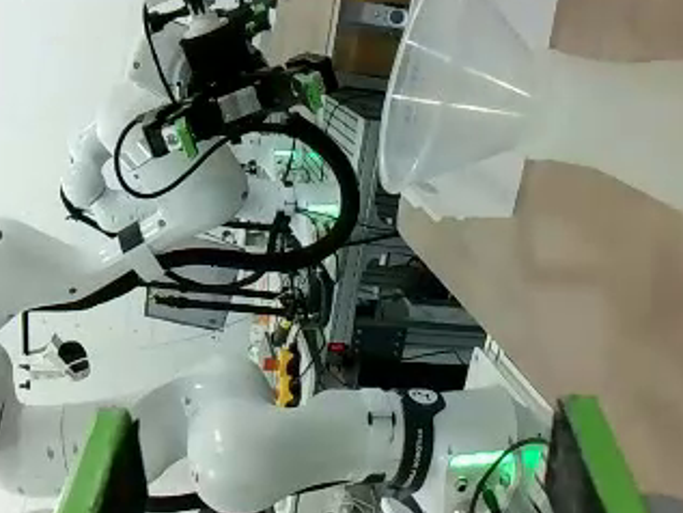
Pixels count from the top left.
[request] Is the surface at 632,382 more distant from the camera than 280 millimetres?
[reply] Yes
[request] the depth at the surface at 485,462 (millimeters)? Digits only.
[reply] 888
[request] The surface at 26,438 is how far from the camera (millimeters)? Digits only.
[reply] 819
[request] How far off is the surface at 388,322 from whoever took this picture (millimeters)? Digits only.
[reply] 2079
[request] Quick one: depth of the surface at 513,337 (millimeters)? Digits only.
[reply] 678
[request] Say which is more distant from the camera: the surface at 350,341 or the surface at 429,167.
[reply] surface at 350,341
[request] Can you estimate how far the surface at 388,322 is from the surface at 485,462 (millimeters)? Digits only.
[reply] 1193
